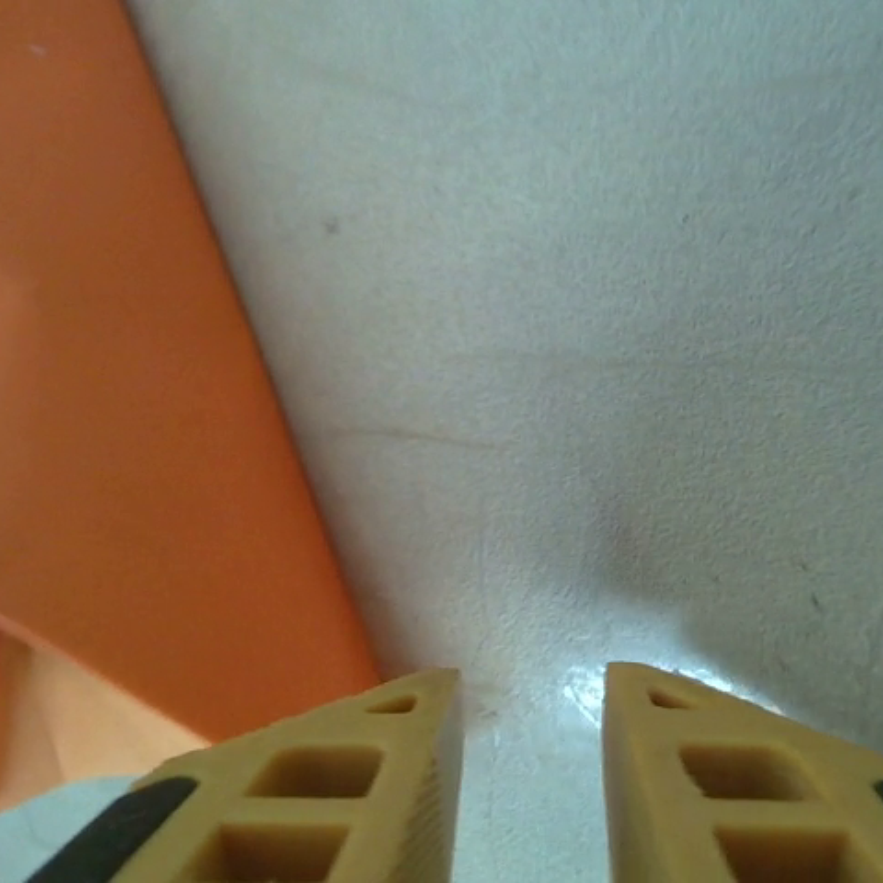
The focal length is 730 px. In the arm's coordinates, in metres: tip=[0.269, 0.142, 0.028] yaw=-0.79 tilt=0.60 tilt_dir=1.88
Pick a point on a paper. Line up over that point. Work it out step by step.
Paper: at (113, 370)
Going straight down, the gripper lands at: (598, 642)
Error right in the picture ≈ -0.076 m
Error up in the picture ≈ 0.039 m
Picture right, in the arm's axes = (cos(yaw), sin(yaw)) = (cos(-0.79), sin(-0.79)) = (0.704, -0.710)
Picture up, in the arm's axes = (-sin(yaw), cos(yaw)) = (0.710, 0.704)
Move = error right × picture right + error up × picture up = -0.076 × (0.704, -0.710) + 0.039 × (0.710, 0.704) = (-0.026, 0.081) m
Target = tip + move = (0.269, 0.142) + (-0.026, 0.081) = (0.243, 0.223) m
Distance to move = √((-0.026)² + 0.081²) = 0.085 m
Lined up already (within 0.02 m)? 0.085 ≥ 0.02, so no
